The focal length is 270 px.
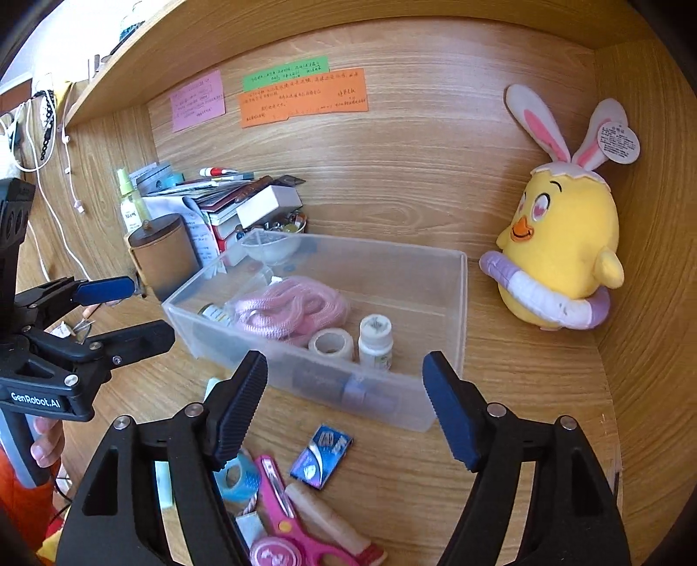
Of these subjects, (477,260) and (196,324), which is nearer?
(196,324)

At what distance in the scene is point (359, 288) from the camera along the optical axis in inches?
12.73

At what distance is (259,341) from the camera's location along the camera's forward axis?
0.588 ft

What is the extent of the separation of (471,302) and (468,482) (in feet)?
0.689

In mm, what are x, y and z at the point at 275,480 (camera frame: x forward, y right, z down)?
(153, -49, 138)

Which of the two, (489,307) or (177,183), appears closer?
(489,307)

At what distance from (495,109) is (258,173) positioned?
14.69 inches

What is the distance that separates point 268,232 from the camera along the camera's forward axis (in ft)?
1.071

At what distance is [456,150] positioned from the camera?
0.292 meters

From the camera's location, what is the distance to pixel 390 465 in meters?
0.165

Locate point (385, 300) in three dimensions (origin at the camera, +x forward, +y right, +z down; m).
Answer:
(0.314, 0.049, 0.013)

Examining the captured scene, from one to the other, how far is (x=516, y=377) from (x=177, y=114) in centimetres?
66.6

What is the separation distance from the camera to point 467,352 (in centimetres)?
24.2

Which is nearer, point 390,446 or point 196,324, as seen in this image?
point 390,446

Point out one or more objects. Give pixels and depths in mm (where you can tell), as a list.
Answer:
- clear plastic bin (463, 296)
- small white bottle (376, 342): 208 mm
- blue packet (321, 455): 170 mm
- pink rope (292, 307)
- tape roll (330, 344): 241 mm
- yellow plush chick (562, 257): 177 mm

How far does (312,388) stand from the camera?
7.76 inches

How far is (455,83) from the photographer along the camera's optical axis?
23.7 cm

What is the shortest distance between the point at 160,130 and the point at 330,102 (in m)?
0.389
